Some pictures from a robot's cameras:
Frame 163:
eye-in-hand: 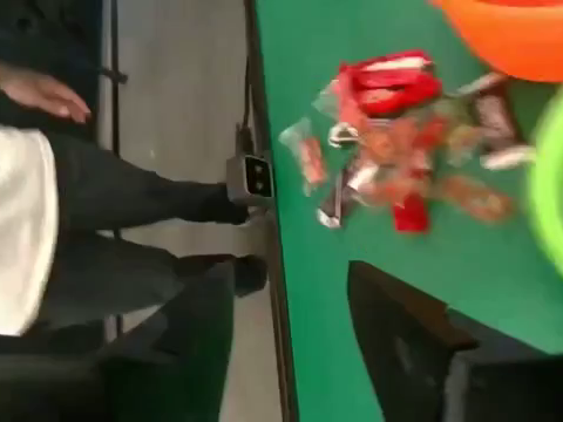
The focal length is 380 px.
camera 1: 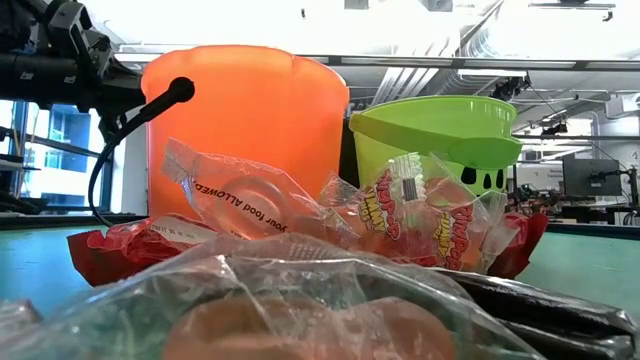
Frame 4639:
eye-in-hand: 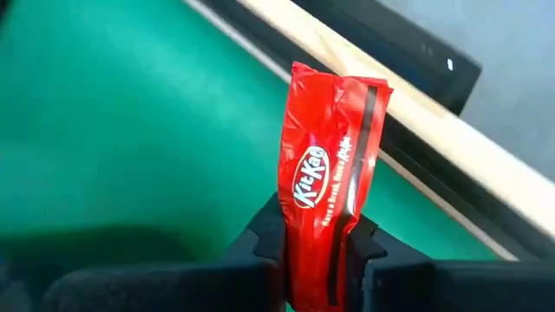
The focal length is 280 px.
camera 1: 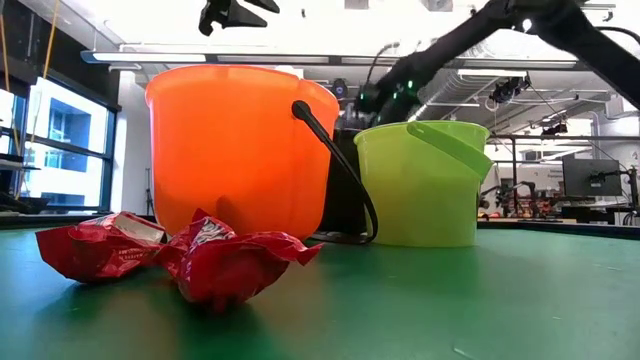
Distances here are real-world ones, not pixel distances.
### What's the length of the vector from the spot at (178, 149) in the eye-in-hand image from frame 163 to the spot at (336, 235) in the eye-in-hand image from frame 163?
Approx. 1469 millimeters

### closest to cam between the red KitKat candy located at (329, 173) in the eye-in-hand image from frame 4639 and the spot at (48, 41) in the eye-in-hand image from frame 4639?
The red KitKat candy located at (329, 173) in the eye-in-hand image from frame 4639

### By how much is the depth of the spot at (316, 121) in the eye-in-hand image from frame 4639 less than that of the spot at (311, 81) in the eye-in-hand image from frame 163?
332 millimeters

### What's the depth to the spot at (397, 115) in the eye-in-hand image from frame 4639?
Approx. 177 millimeters

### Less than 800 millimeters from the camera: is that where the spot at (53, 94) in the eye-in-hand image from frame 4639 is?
Yes

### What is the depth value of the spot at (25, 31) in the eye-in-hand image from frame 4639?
Approx. 351 millimeters

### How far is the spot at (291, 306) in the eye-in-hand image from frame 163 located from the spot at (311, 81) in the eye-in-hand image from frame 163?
Approx. 237 millimeters

